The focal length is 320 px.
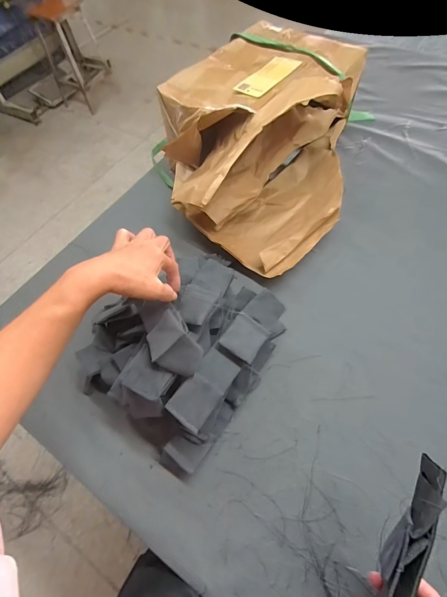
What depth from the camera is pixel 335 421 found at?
0.41 meters

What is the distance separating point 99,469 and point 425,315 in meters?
0.50

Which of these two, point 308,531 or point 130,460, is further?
point 130,460

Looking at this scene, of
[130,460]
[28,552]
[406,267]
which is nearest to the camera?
[130,460]

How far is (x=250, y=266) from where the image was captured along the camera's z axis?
522mm

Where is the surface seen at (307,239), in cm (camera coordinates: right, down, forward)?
(13.9, -9.7, 51.9)

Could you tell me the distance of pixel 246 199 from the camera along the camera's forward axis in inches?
21.41

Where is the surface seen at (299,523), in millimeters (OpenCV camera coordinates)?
(87, 257, 361)

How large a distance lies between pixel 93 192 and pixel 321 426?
6.429 feet

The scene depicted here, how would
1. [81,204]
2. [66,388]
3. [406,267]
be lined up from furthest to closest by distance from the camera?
[81,204]
[406,267]
[66,388]

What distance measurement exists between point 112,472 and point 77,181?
2.05m

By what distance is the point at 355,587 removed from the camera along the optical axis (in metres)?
0.33

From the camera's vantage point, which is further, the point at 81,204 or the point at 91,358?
the point at 81,204

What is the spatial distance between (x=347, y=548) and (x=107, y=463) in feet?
0.97

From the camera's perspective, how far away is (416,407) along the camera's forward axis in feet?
1.34

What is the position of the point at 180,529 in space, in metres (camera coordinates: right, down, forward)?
(-0.049, 0.267, 0.366)

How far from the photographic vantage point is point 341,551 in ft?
1.13

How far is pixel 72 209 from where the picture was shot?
1.90m

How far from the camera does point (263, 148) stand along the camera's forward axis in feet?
1.90

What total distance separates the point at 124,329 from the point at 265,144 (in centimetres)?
41.3

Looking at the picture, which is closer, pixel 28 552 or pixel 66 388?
pixel 66 388

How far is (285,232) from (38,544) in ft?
4.36

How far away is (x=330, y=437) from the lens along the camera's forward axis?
40.5 centimetres
